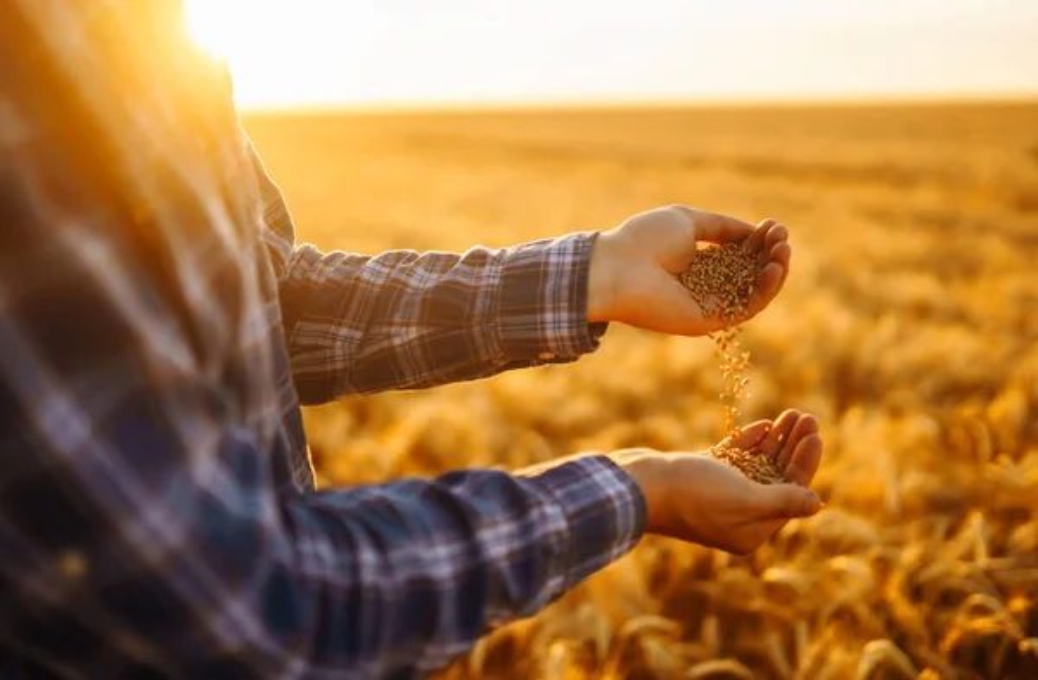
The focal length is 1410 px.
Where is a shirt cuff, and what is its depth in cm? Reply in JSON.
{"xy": [592, 514], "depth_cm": 109.0}
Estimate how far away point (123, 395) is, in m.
0.934
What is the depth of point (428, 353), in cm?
135.5
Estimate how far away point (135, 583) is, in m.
0.941
